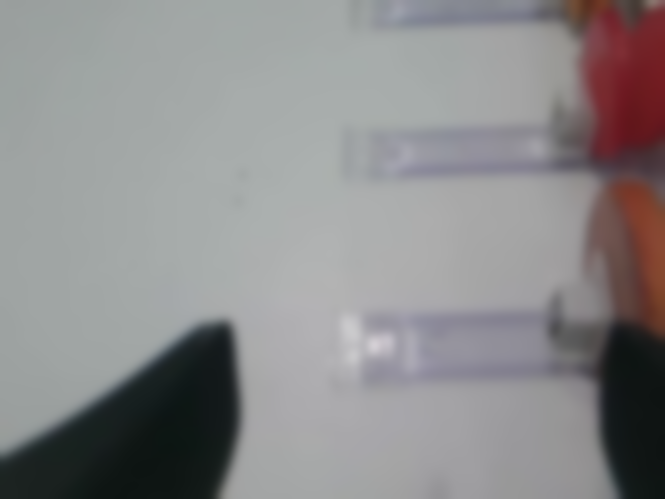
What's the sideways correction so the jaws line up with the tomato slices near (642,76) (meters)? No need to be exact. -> right: 0.12 metres
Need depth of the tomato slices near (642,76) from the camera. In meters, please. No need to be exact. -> around 0.35 metres
